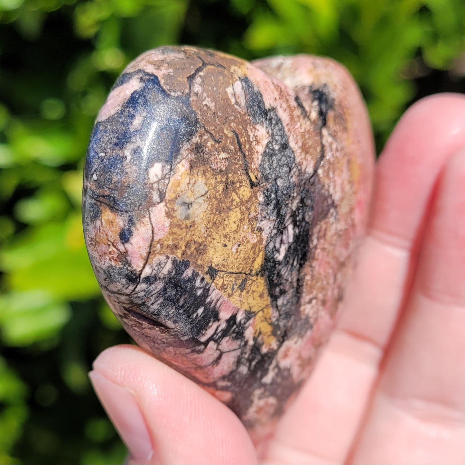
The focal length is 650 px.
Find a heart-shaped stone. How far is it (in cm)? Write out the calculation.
Position in the image: (227, 214)
Endpoints: (222, 55), (255, 434)
Size in pixels = sqrt((255 - 222)^2 + (434 - 55)^2) = 380 px
Real size: about 6.7 cm
Depth = focal length * real size / size in pixels = 650 * 6.7 / 380 = 11.5 cm
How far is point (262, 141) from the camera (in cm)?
11.4
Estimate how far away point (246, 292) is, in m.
0.12
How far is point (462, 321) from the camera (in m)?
0.14
